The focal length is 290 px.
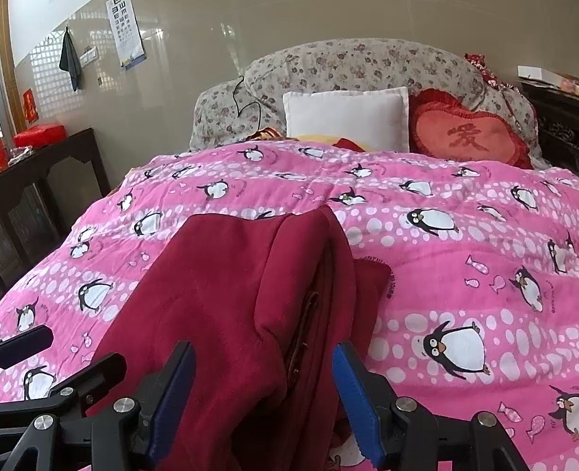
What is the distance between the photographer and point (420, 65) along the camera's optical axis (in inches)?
31.71

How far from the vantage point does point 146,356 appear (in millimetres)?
151

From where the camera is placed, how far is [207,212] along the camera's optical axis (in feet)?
1.231

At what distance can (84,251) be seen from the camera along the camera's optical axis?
350 millimetres

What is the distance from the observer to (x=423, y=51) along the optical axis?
2.606ft

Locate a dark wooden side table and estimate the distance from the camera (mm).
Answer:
(55,158), 1238 mm

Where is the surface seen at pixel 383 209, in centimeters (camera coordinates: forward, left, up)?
(30.9, -10.3, 3.0)

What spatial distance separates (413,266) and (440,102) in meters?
0.840

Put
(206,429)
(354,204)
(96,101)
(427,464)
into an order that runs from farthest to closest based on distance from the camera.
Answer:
1. (96,101)
2. (354,204)
3. (206,429)
4. (427,464)

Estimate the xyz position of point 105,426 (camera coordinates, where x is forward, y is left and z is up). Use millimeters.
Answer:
(53, 48, -49)

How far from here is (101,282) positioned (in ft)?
1.001

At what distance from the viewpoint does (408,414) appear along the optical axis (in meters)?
0.065

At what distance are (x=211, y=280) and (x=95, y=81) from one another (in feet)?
6.086

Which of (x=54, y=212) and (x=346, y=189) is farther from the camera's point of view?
(x=54, y=212)

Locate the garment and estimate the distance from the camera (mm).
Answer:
[248,316], 169 mm

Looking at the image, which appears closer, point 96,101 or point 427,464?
point 427,464

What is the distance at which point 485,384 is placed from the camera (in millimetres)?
150

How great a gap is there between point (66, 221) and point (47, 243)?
271 millimetres

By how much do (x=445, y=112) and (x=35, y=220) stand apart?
2.800 m
